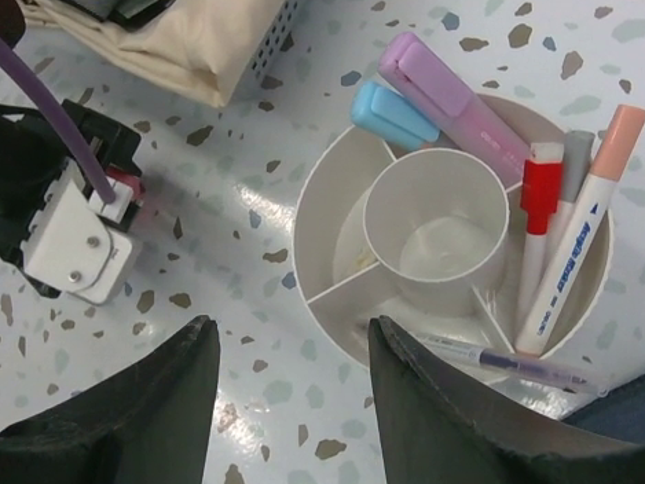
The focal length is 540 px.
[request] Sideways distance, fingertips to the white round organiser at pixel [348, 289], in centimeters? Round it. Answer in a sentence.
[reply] The left/right displacement of the white round organiser at pixel [348, 289] relative to the tool tip is 3 cm to the right.
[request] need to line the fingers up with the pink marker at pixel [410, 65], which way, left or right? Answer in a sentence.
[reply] To grasp the pink marker at pixel [410, 65], the jaws have to slide right.
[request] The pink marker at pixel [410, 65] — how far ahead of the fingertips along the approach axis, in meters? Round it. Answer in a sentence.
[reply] The remaining forward travel before the fingers are even with the pink marker at pixel [410, 65] is 0.14 m.
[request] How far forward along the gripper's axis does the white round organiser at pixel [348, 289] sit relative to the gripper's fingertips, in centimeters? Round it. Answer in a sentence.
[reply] To be level with the white round organiser at pixel [348, 289], the gripper must still advance 8 cm.
